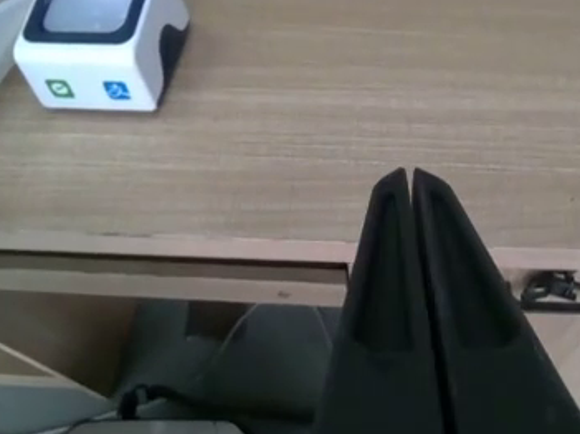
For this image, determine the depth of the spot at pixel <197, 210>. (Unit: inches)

15.9 inches

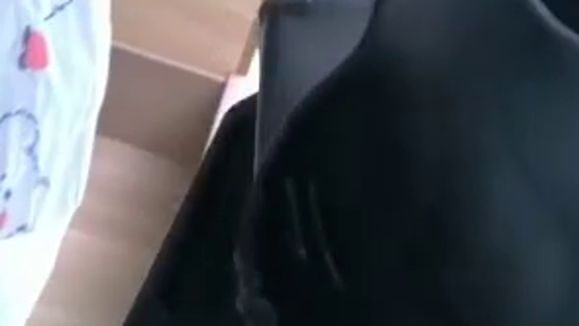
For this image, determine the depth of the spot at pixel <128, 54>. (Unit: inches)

32.7 inches

